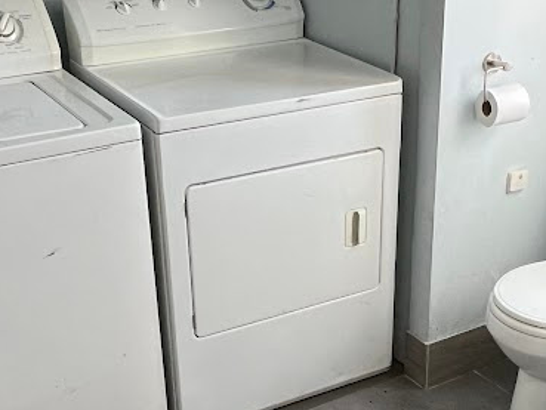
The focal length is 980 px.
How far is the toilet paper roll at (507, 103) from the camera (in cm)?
236.3
